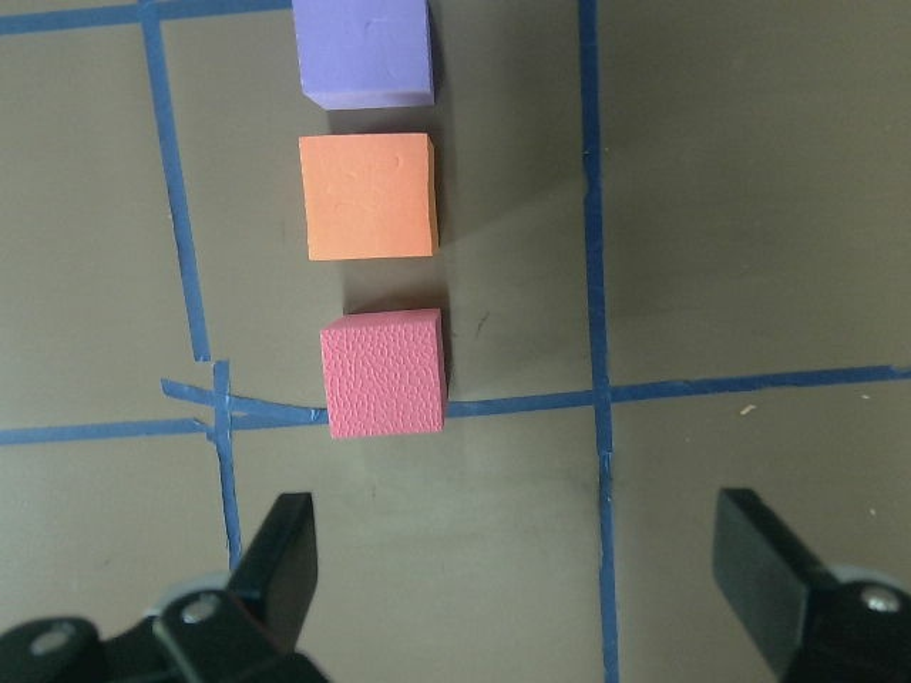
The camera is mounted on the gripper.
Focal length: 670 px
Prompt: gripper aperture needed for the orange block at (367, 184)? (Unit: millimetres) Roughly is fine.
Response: 62

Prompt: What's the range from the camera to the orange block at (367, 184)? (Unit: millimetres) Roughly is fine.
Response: 321

